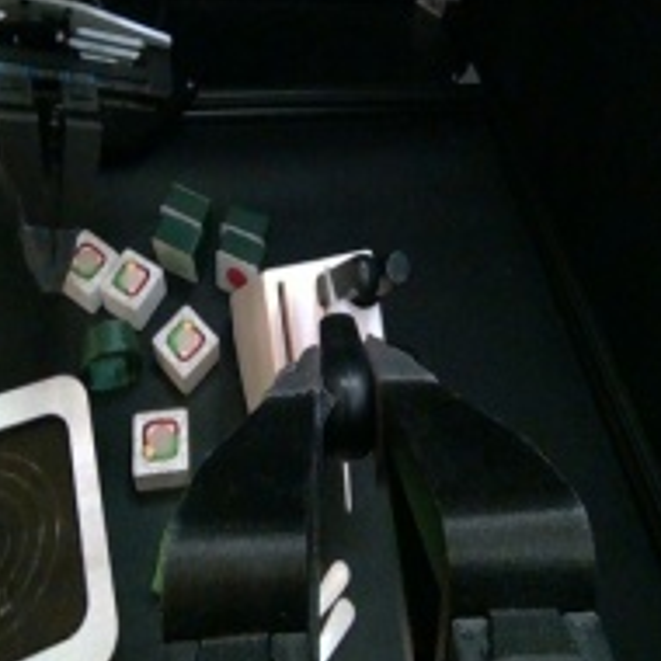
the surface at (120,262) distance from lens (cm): 43.1
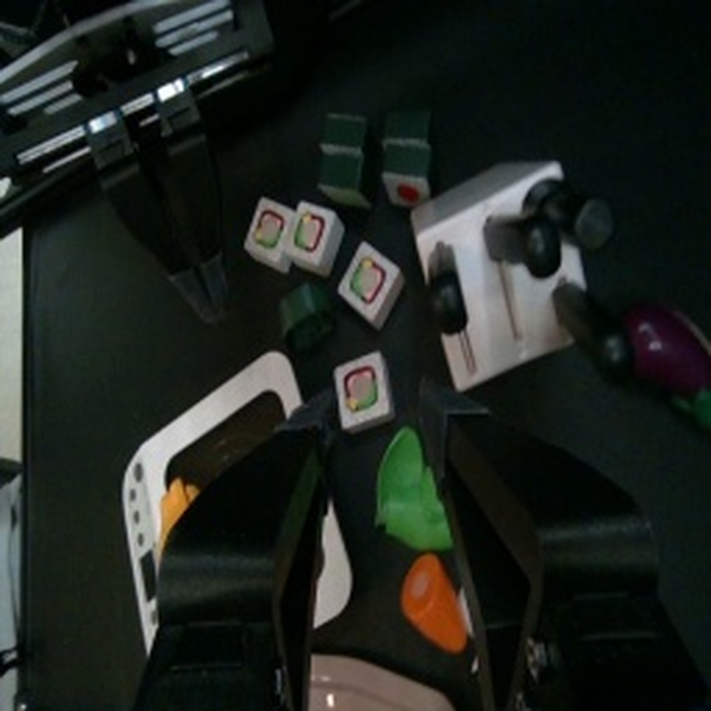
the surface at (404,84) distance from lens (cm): 37.9
